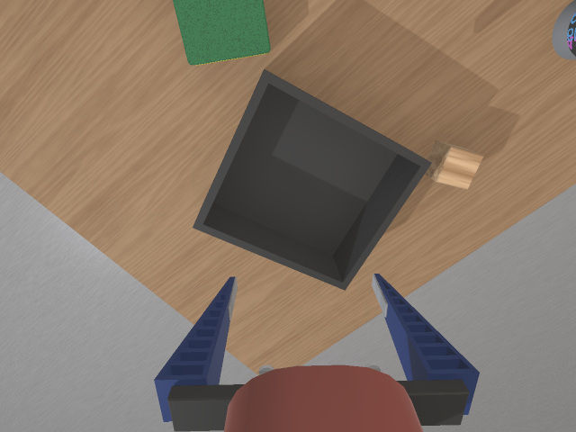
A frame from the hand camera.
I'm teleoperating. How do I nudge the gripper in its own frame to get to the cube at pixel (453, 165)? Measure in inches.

right 4.9, up 1.4, forward 4.3

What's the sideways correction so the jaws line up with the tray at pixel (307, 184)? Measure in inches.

right 0.4

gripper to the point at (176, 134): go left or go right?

left

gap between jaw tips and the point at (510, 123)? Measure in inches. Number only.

9.5

